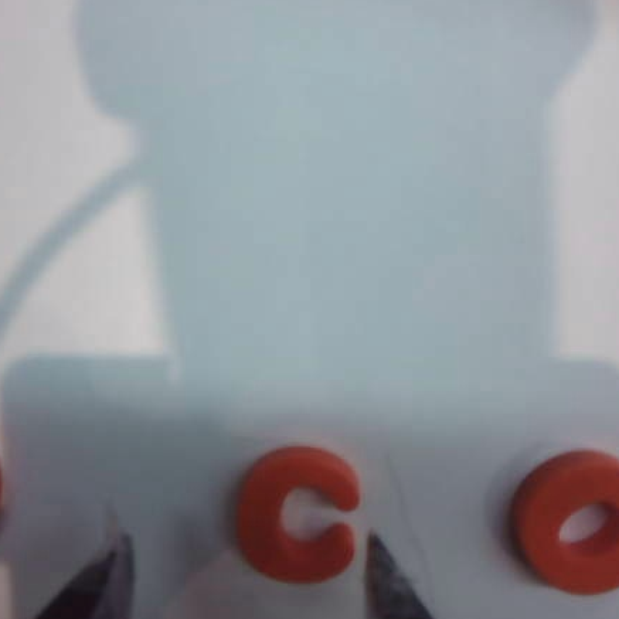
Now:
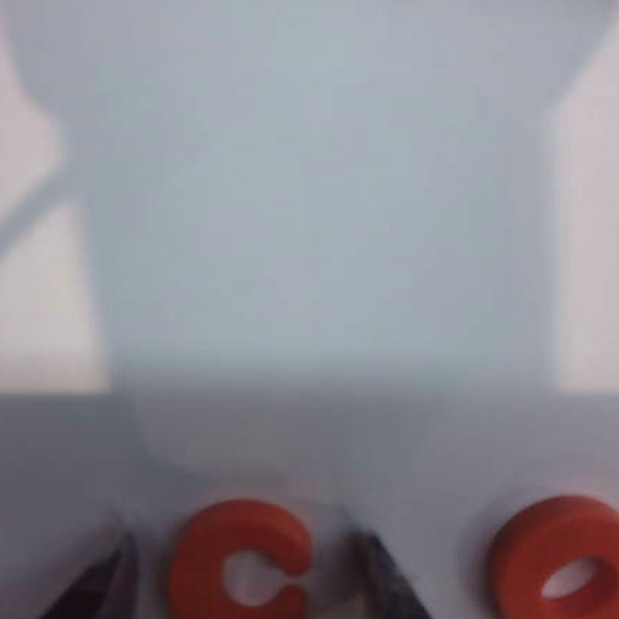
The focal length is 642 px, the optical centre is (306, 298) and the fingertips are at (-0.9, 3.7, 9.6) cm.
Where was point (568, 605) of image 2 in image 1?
[583, 545]
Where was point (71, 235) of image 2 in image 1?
[139, 215]
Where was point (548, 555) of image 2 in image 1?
[564, 502]
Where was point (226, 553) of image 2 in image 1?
[285, 492]
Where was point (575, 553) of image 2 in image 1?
[587, 499]
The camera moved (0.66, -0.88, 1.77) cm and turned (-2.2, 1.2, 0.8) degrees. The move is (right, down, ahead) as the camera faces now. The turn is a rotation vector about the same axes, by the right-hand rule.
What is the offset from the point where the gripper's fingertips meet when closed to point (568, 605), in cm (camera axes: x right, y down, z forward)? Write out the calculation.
Same point in image 1: (583, 545)
Lens distortion: small
Corrected for the turn = (583, 545) rotated by (2.2, -1.2, -0.8) degrees = (567, 511)
Parallax in y = 511 - 605 = -94 px
Pixels from centre = 511 - 298 = 213 px
Depth = (focal length * move down - pixels from centre * move ahead) / parallax = (642 * (-0.88) - 213 * 1.77) / (-94) = (-564.96 - 377.01) / (-94) = -941.97 / (-94) = 10.0 cm
Right of the camera = (x - centre x) * depth / focal length = (568 - 306) * 10.0 / 642 = 4.1 cm
Down from the camera = (y - centre y) * depth / focal length = (605 - 298) * 10.0 / 642 = 4.8 cm
Offset = (right, down, depth) - fingertips = (4.1, 4.8, 10.0) - (-0.9, 3.7, 9.6) = (5.0, 1.1, 0.4) cm
Would closing now pinch that exact spot? maybe
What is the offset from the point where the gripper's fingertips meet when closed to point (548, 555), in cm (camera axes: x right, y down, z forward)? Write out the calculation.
Same point in image 1: (564, 502)
Lens distortion: small
Corrected for the turn = (564, 502) rotated by (2.2, -1.2, -0.8) degrees = (548, 470)
Parallax in y = 470 - 555 = -85 px
Pixels from centre = 470 - 298 = 172 px
Depth = (focal length * move down - pixels from centre * move ahead) / parallax = (642 * (-0.88) - 172 * 1.77) / (-85) = (-564.96 - 304.44) / (-85) = -869.4 / (-85) = 10.2 cm
Right of the camera = (x - centre x) * depth / focal length = (548 - 306) * 10.2 / 642 = 3.8 cm
Down from the camera = (y - centre y) * depth / focal length = (555 - 298) * 10.2 / 642 = 4.1 cm
Offset = (right, down, depth) - fingertips = (3.8, 4.1, 10.2) - (-0.9, 3.7, 9.6) = (4.7, 0.4, 0.6) cm
Would closing now pinch that exact spot? maybe
